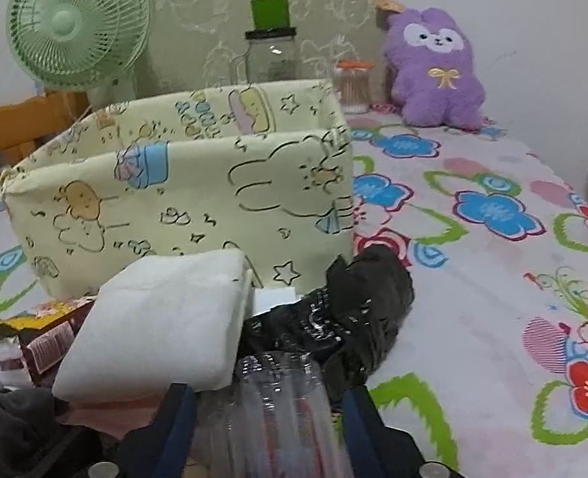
Question: Along the viewing direction, how far away is the point at 277,223 (metres)? Number only.
Answer: 0.197

Question: distance from camera to the point at 14,311 (metres)? Number only.
Answer: 0.238

Question: Depth estimate for the point at 97,91, please. In metres, please. Number only.
Answer: 0.671

Question: How far from the camera would you say the point at 441,8 is (metres)? Number only.
Answer: 0.565

Question: Checking: how far is the point at 509,297 from my camera right now (metres)? Number only.
Answer: 0.217

Question: Can you estimate how far the point at 565,135 is from the point at 509,297 (metres)? Number only.
Answer: 0.638

Question: Along the optical axis, what's the offset from the point at 239,444 to the point at 565,135 (metres)? Number only.
Answer: 0.526

